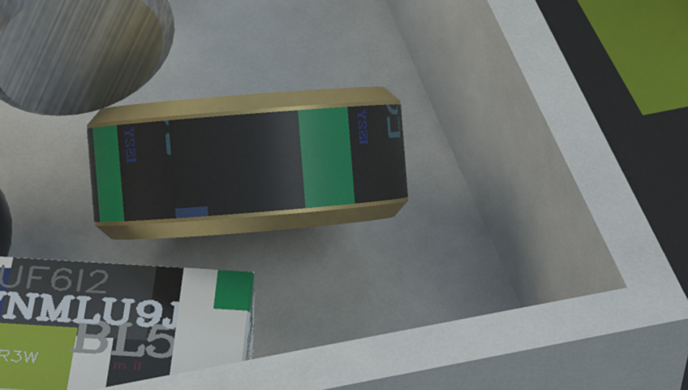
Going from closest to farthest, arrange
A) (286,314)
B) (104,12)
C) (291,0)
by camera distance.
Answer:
(104,12)
(286,314)
(291,0)

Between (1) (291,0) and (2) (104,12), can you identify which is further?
(1) (291,0)

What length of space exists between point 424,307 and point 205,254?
0.06 metres

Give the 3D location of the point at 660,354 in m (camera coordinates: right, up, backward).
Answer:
(0.076, -0.038, -0.557)

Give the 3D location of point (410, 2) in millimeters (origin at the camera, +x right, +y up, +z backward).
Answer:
(20, 59, -707)

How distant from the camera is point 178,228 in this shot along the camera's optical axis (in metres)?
0.59

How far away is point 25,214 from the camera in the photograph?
2.181 feet

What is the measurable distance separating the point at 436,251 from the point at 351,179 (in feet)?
0.24

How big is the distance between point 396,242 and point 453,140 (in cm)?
4.1

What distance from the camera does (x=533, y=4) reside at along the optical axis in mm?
627

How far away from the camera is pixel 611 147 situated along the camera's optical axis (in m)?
0.70

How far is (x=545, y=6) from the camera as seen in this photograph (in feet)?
2.43

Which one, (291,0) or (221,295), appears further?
(291,0)

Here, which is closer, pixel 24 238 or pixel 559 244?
pixel 559 244

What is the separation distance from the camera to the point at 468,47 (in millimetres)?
653

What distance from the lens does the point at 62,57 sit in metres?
0.60

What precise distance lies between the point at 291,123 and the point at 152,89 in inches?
4.97

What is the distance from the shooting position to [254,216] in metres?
0.58

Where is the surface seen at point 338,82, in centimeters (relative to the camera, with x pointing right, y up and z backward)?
(-0.2, 3.4, -70.8)

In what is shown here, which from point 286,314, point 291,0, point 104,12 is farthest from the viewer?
point 291,0

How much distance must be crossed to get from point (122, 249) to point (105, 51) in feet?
0.24

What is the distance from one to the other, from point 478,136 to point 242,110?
0.10 meters

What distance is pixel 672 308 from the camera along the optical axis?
0.55 metres
